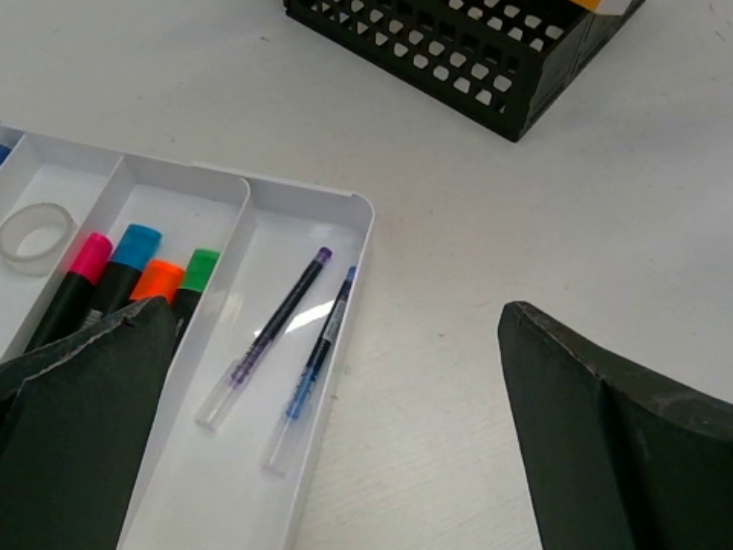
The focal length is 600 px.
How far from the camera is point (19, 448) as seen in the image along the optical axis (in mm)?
85

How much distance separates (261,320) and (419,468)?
0.449 feet

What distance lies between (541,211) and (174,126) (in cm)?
30.2

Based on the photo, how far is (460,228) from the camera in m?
0.443

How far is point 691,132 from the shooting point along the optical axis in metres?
0.496

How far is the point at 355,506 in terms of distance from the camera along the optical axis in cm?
34.7

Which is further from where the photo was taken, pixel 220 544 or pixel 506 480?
pixel 506 480

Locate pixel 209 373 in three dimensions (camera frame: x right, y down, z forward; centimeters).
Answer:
(-9.9, 6.2, 38.0)

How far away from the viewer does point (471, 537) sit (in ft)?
1.115

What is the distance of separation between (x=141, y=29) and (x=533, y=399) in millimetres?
551

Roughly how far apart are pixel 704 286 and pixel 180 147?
15.98 inches

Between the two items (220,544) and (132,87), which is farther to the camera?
(132,87)

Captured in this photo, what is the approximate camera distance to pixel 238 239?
1.330 ft

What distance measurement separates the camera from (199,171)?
417 millimetres

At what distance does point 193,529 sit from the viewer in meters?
0.336

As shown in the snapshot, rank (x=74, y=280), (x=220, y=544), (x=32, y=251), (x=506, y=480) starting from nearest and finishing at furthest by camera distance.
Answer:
(x=220, y=544)
(x=506, y=480)
(x=74, y=280)
(x=32, y=251)

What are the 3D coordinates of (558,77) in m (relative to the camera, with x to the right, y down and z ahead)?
(0.151, -0.156, 0.468)
